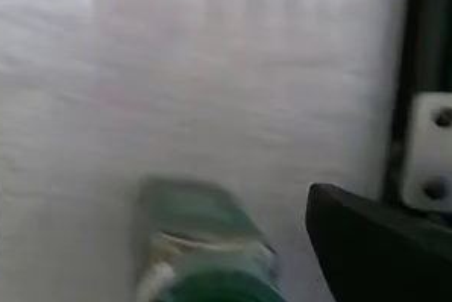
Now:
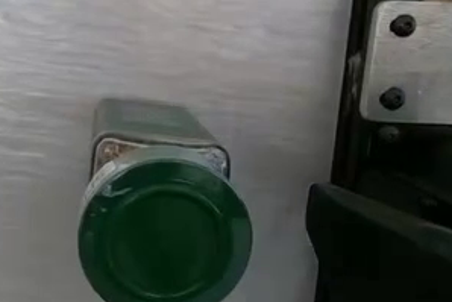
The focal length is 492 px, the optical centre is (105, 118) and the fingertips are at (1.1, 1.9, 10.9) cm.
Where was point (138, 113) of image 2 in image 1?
[185, 201]
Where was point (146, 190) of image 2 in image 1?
[202, 298]
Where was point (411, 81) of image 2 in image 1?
out of view
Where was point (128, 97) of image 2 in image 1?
[170, 177]
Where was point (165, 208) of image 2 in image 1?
out of view
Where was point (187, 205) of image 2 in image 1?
out of view
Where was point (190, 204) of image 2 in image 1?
out of view
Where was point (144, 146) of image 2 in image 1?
[198, 250]
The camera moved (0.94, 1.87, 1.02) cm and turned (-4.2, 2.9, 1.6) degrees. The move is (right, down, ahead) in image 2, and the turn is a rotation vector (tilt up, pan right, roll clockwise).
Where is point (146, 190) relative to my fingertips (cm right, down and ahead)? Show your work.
In image 1: (202, 298)
Lens distortion: small
With the camera's turn undone = (202, 298) rotated by (4.2, -2.9, -1.6) degrees = (179, 254)
Shift in y = 254 - 190 = 64 px
Pixels from centre = 254 - 118 = 136 px
Depth = (focal length * move down - pixels from centre * move ahead) / shift = (492 * 1.87 - 136 * 1.02) / 64 = (920.04 - 138.72) / 64 = 781.32 / 64 = 12.2 cm
Right of the camera = (x - centre x) * depth / focal length = (146 - 105) * 12.2 / 492 = 1.0 cm
Down from the camera = (y - centre y) * depth / focal length = (190 - 118) * 12.2 / 492 = 1.8 cm
Offset = (right, down, depth) - fingertips = (1.0, 1.8, 12.2) - (1.1, 1.9, 10.9) = (-0.1, -0.1, 1.3) cm
Between the fingers? maybe
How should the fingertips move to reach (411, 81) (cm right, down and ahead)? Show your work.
In image 1: out of view, so can't triangulate
Estimated depth: about 20.4 cm
Right of the camera: about 12.9 cm
Down from the camera: about -1.6 cm
Offset = (right, down, depth) - fingertips = (12.9, -1.6, 20.4) - (1.1, 1.9, 10.9) = (11.8, -3.5, 9.5) cm
Between the fingers? no
